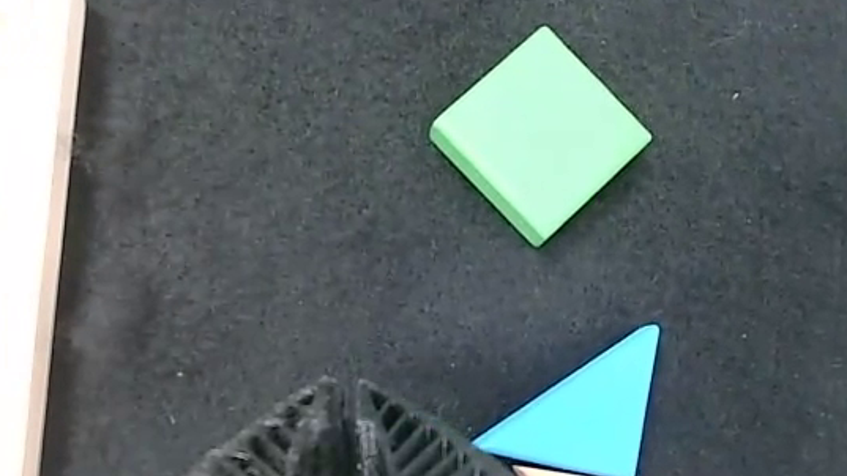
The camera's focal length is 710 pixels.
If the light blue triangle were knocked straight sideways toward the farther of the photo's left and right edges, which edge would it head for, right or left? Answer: left
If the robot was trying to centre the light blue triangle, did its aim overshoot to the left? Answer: yes
